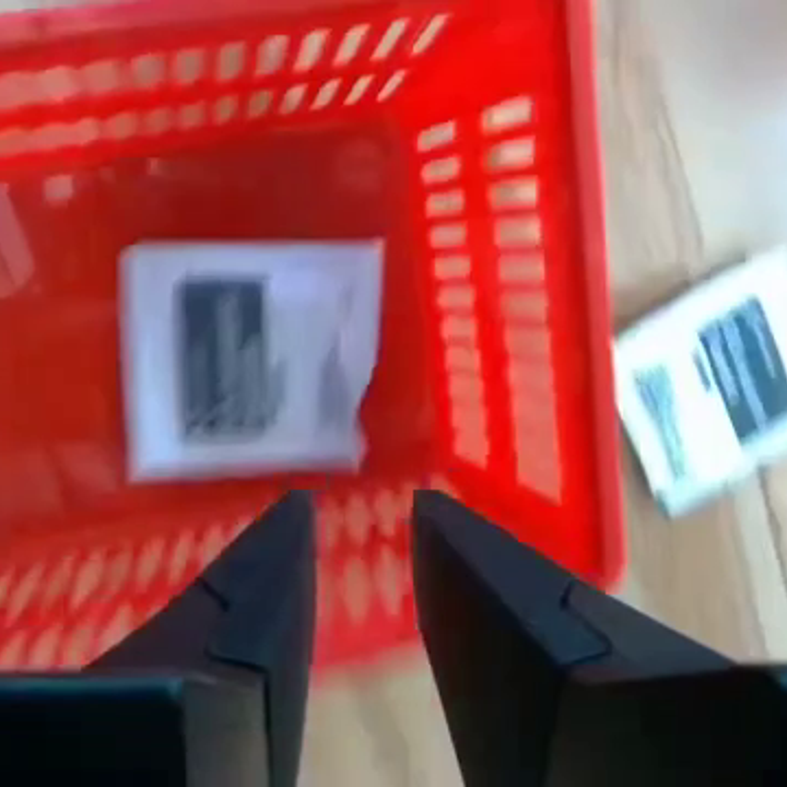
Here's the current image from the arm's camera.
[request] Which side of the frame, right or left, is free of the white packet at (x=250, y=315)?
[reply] right
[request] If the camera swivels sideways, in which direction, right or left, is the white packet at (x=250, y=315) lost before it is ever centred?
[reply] right
